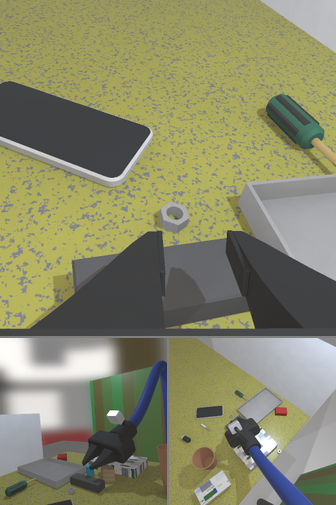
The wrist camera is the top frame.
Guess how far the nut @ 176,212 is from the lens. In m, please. about 0.223m
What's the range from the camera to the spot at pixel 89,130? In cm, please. about 26.3cm
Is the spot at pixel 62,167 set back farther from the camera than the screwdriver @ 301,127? no
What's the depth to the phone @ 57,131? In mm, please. about 256mm
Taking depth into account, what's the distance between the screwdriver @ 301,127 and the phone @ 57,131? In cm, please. about 18.9cm
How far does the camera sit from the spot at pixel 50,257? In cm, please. about 19.0cm
